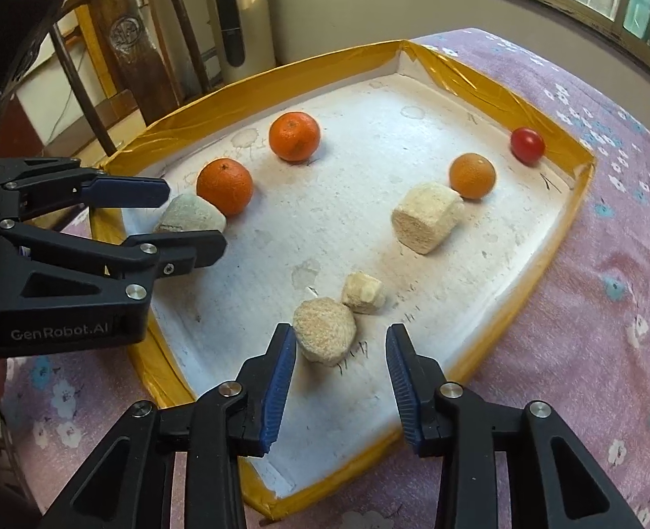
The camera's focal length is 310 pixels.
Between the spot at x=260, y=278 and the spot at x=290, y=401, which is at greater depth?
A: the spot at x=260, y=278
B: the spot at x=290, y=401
A: the spot at x=260, y=278
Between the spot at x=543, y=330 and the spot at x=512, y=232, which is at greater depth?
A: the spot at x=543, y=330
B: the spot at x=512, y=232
B: the spot at x=512, y=232
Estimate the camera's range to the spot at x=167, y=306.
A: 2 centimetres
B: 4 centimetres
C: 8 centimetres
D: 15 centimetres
D: 15 centimetres
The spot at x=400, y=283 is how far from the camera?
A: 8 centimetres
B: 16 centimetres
B: 16 centimetres
